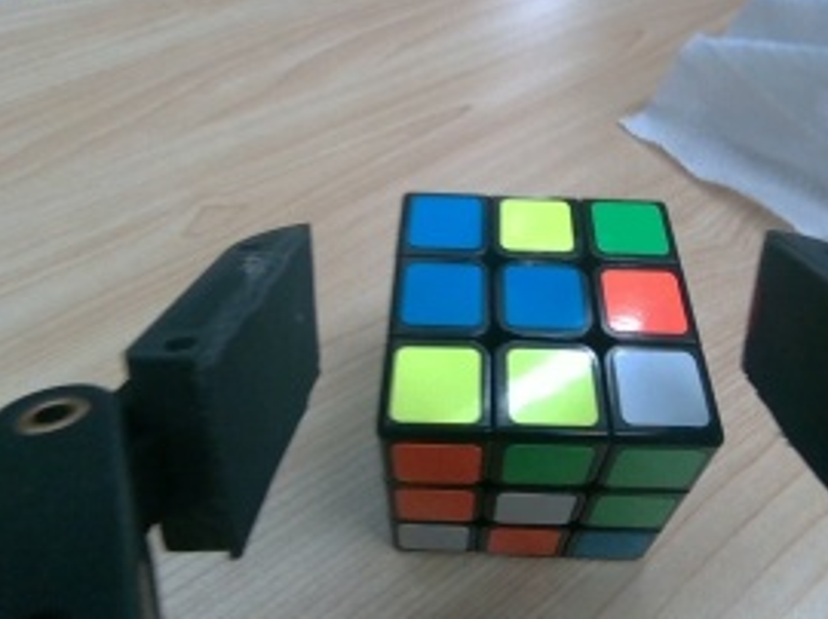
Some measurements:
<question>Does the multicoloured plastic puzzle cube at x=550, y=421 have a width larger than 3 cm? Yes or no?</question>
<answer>yes</answer>
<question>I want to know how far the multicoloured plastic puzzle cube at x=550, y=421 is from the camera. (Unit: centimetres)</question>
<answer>10.6 cm</answer>
